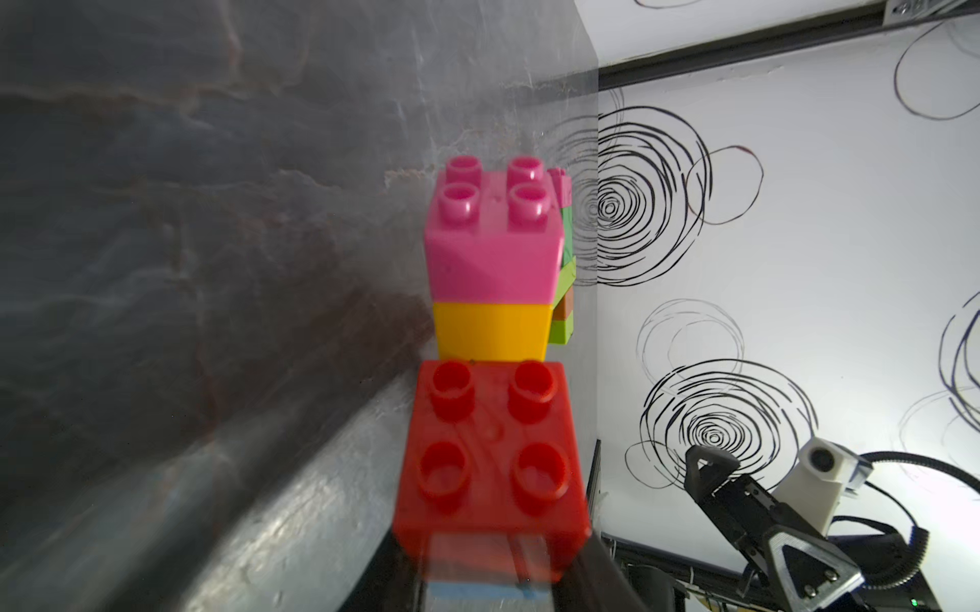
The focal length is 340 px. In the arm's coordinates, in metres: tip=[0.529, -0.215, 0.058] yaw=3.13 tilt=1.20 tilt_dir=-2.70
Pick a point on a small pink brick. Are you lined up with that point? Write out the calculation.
Small pink brick: pixel (525, 169)
Going straight down, the gripper lands at: (369, 472)
Gap right in the image: about 0.001 m
Gap up in the image: about 0.084 m
Image right, in the arm's axes = (cos(yaw), sin(yaw)) = (cos(3.13), sin(3.13)) = (-1.000, 0.012)
Image up, in the arm's axes = (-sin(yaw), cos(yaw)) = (-0.012, -1.000)
Move = gap right * image right + gap up * image up = 0.001 * (-1.000, 0.012) + 0.084 * (-0.012, -1.000) = (-0.002, -0.084) m
New position = tip + move = (0.529, -0.215) + (-0.002, -0.084) = (0.527, -0.299) m
Distance to move = sqrt((-0.002)^2 + (-0.084)^2) = 0.084 m
Lined up (within 0.02 m)? 0.084 >= 0.02, so no
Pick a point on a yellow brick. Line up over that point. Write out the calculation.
Yellow brick: pixel (498, 324)
Going straight down, the gripper lands at: (369, 472)
Gap right in the image: about -0.002 m
Gap up in the image: about 0.047 m
Image right, in the arm's axes = (cos(yaw), sin(yaw)) = (cos(3.13), sin(3.13)) = (-1.000, 0.012)
Image up, in the arm's axes = (-sin(yaw), cos(yaw)) = (-0.012, -1.000)
Move = gap right * image right + gap up * image up = -0.002 * (-1.000, 0.012) + 0.047 * (-0.012, -1.000) = (0.001, -0.047) m
New position = tip + move = (0.529, -0.215) + (0.001, -0.047) = (0.530, -0.262) m
Distance to move = sqrt(0.001^2 + (-0.047)^2) = 0.047 m
Lined up before the move (within 0.02 m)? 0.047 >= 0.02, so no
